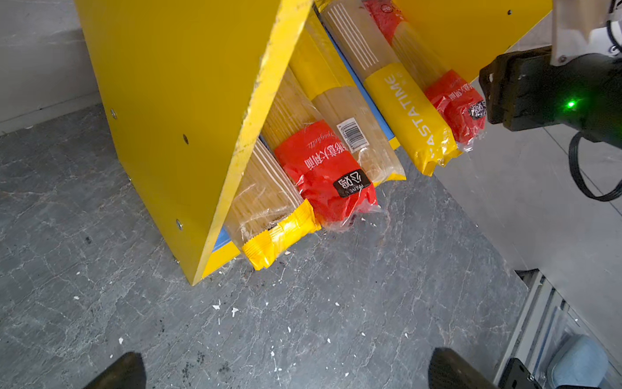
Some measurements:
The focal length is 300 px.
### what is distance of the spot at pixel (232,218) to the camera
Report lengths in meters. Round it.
Looks like 0.26 meters.

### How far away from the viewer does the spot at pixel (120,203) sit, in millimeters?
About 378 millimeters.

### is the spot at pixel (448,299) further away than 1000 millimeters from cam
No.

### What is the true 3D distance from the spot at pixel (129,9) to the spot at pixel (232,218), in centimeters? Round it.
It comes to 16 centimeters.

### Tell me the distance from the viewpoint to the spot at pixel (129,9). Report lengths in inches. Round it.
The spot at pixel (129,9) sits about 6 inches away.

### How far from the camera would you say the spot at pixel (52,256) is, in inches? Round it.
It's 13 inches away.

